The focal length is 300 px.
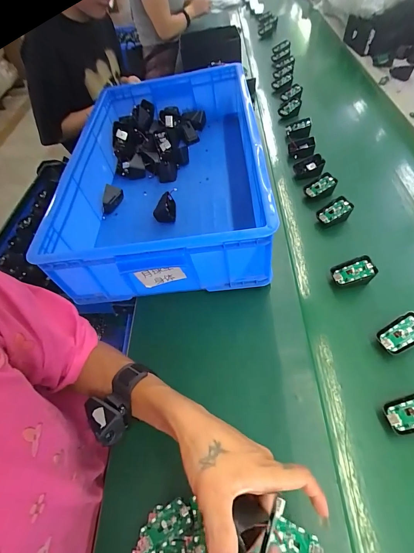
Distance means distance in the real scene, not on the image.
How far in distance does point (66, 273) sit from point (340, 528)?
509mm

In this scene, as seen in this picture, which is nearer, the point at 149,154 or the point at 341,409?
the point at 341,409

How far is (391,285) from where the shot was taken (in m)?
0.589

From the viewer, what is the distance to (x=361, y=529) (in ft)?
1.142

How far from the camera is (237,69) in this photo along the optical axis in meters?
0.832

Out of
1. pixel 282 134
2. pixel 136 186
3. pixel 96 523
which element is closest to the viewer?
pixel 96 523

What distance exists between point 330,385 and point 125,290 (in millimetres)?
373

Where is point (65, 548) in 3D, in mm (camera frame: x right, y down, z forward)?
(-147, 281, 312)

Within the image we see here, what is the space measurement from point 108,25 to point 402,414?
4.334 ft

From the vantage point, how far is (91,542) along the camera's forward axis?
37.0 centimetres

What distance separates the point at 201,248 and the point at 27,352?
26.1 centimetres

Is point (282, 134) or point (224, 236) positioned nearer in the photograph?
point (224, 236)

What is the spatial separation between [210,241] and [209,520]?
0.322 m

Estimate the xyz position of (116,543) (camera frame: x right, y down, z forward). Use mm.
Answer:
(-134, 397, 448)

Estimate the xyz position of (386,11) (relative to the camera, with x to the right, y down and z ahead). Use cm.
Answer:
(72.0, -106.0, 120.9)

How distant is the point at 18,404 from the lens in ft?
0.842

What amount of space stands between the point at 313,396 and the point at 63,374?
1.127 ft

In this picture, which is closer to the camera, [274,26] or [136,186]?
[136,186]

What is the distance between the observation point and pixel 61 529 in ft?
0.987

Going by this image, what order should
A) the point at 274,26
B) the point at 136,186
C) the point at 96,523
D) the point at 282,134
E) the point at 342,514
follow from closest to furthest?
the point at 342,514 < the point at 96,523 < the point at 136,186 < the point at 282,134 < the point at 274,26

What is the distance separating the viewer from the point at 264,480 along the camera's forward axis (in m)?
0.264

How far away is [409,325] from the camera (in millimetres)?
458

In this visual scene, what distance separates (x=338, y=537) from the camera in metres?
0.336
